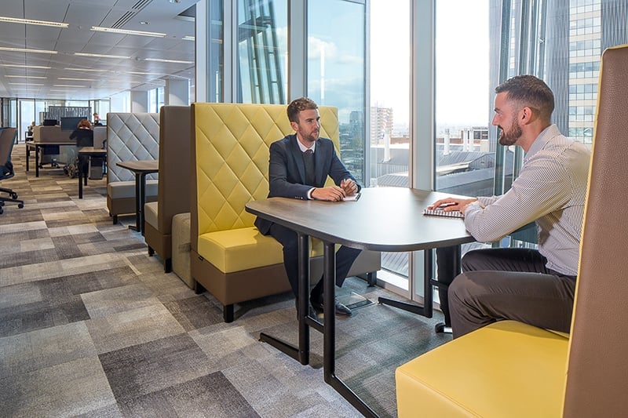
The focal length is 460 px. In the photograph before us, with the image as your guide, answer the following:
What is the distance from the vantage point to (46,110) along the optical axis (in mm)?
25312

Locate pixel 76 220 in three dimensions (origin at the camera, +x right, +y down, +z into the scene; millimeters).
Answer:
(-2803, 139, 5422)

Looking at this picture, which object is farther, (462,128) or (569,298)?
(462,128)

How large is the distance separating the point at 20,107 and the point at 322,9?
27.2m

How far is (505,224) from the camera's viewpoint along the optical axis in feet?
4.64

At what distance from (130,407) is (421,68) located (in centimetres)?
233

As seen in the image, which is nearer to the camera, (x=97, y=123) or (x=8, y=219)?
(x=8, y=219)

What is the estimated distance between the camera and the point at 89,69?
1282 centimetres

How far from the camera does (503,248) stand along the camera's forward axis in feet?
6.28

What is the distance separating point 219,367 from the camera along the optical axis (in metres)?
2.08

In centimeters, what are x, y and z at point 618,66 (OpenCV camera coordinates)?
(48, -22, 72)

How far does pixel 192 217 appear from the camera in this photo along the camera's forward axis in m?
2.86

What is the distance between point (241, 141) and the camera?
289 centimetres

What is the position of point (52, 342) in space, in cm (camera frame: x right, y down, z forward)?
(-133, 68, 233)

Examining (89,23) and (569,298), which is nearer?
(569,298)

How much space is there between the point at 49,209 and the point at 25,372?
470 centimetres

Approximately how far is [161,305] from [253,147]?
1.14m

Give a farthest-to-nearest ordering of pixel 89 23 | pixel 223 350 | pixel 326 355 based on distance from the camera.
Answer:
1. pixel 89 23
2. pixel 223 350
3. pixel 326 355

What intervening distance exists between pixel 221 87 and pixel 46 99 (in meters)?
24.4

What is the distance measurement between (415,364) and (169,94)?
50.5 ft

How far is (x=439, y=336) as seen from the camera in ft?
7.80

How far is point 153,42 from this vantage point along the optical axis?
9.21 meters

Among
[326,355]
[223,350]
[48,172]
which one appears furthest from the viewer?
[48,172]
